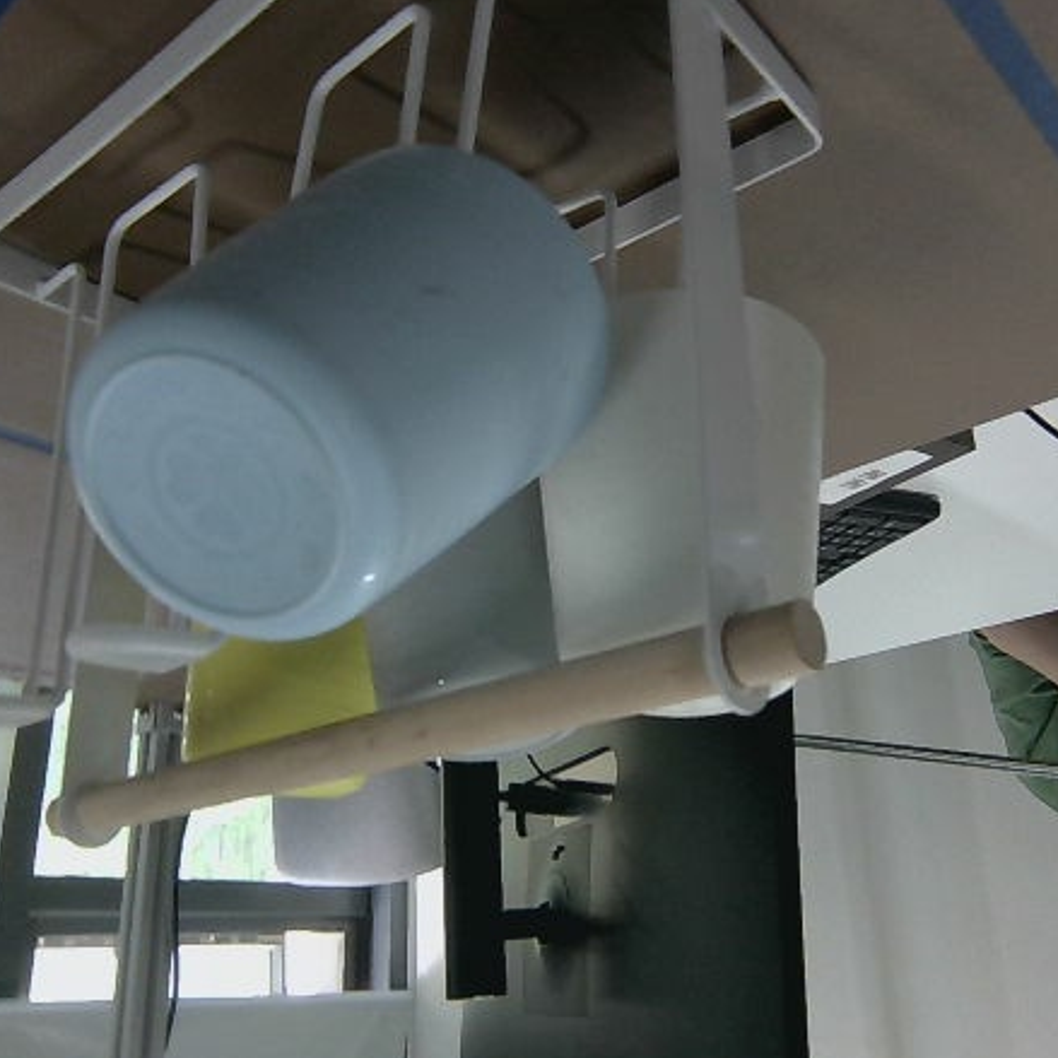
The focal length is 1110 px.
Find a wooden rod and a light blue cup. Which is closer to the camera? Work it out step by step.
Wooden rod: pixel (774, 647), depth ≈ 19.0 cm
Light blue cup: pixel (319, 408), depth ≈ 15.8 cm
Comparison: 15.8 < 19.0
Closer to the camera: light blue cup
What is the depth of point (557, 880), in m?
0.790
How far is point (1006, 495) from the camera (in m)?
0.853
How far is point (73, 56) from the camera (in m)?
0.282
